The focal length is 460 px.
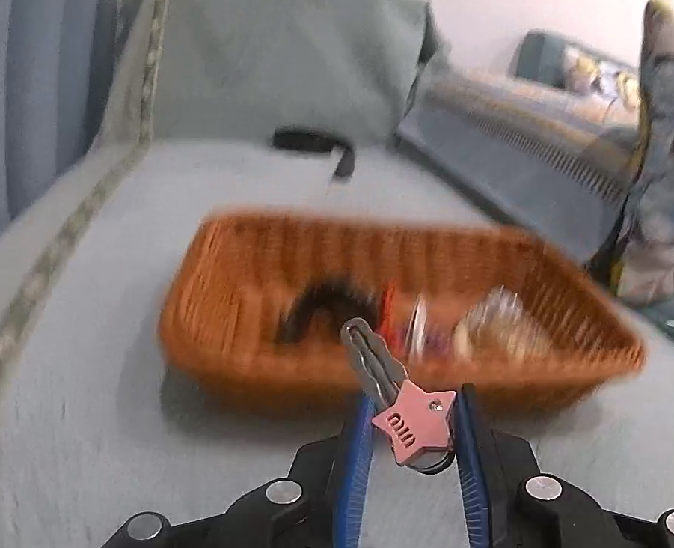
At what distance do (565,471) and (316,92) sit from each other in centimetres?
102.7

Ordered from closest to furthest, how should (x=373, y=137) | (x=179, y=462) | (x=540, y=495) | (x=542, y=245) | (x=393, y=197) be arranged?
(x=540, y=495) → (x=179, y=462) → (x=542, y=245) → (x=393, y=197) → (x=373, y=137)

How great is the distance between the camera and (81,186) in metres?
0.647

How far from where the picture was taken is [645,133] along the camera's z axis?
435 mm

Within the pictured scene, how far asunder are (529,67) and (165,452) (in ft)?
4.844

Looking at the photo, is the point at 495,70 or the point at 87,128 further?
the point at 495,70

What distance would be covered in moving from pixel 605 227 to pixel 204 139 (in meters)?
0.873

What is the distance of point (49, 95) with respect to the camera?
0.670 m

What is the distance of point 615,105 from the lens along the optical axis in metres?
1.114

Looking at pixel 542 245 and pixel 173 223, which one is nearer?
pixel 542 245

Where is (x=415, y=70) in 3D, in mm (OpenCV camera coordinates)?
(192, -541, 1126)

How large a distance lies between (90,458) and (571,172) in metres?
0.654

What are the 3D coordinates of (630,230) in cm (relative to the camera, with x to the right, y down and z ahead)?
(34.5, -5.5, 46.4)

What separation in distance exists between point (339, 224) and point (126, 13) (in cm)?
101.7

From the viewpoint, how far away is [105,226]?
49.2 centimetres

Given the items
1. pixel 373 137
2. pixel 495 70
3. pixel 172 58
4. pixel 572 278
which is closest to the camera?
pixel 572 278

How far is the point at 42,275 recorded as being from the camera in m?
0.375

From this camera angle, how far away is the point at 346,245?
1.229 ft

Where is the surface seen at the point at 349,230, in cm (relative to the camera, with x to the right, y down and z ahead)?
(1.0, -3.5, 37.3)

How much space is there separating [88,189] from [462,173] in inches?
26.22

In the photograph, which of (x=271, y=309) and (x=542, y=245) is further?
(x=542, y=245)

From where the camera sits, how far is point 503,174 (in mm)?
738

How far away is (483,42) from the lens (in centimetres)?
128.6
